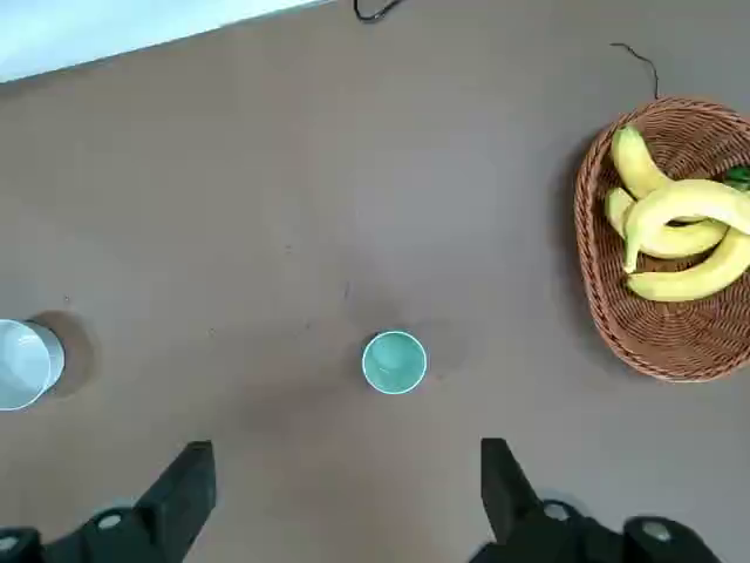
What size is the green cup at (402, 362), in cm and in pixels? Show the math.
Physical size ≈ 8.3 cm
Endpoints: (362, 362), (427, 362)
Size in pixels = 427 − 362 = 65 px
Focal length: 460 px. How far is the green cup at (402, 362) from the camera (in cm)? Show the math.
Depth = focal length × physical size / size in pixels = 460 × 8.3 / 65 = 58.7 cm
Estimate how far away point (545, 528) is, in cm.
9.1
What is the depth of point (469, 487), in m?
0.640
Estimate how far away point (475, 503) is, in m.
0.641
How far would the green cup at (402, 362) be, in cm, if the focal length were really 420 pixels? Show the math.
Depth = focal length × physical size / size in pixels = 420 × 8.3 / 65 = 53.6 cm
